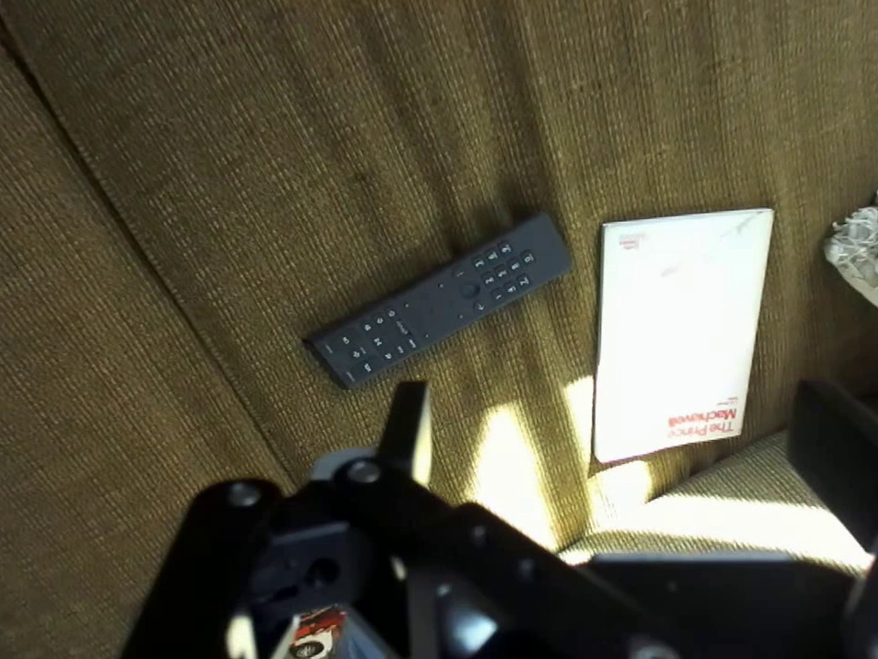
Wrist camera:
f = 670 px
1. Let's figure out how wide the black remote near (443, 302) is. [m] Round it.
~0.04 m.
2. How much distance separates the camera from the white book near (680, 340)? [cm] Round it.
~49 cm.
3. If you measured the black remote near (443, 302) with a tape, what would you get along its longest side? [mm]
~173 mm.
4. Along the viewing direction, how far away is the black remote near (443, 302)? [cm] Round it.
~43 cm.
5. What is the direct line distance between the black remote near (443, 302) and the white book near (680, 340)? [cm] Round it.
~19 cm.
